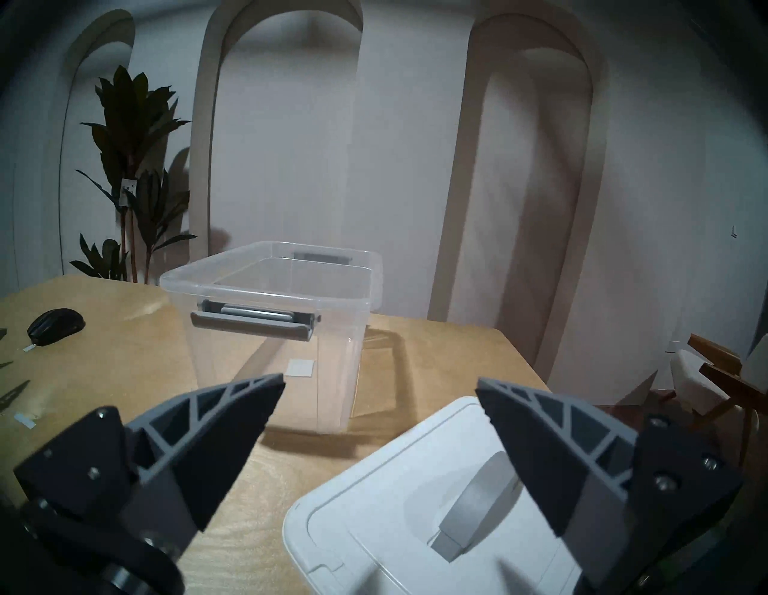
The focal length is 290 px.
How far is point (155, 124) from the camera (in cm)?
126.8
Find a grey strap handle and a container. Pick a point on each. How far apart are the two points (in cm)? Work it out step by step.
Grey strap handle: pixel (494, 482), depth ≈ 20.5 cm
Container: pixel (286, 308), depth ≈ 23.0 cm
Gap across the image ≈ 20.9 cm
Depth gap = 23.0 − 20.5 = 2.5 cm
Total distance = √(gap across the image² + depth gap²) = √(20.9² + 2.5²) = 21.0 cm
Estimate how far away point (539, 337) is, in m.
1.813
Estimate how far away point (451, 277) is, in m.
1.713
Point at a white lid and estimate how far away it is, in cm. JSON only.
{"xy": [358, 533], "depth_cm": 19.7}
